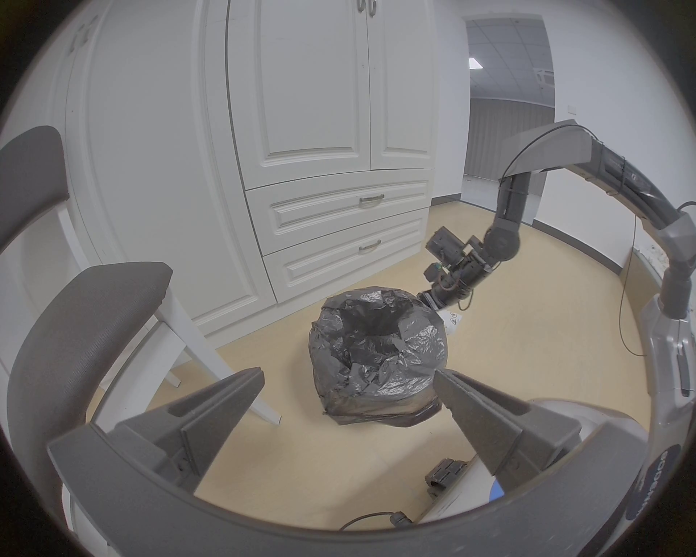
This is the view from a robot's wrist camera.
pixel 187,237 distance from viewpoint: 35.4cm.
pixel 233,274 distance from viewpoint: 46.9cm.
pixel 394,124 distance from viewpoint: 52.3cm.
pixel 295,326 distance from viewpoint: 63.4cm.
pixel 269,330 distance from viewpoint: 61.9cm.
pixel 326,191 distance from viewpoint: 51.6cm.
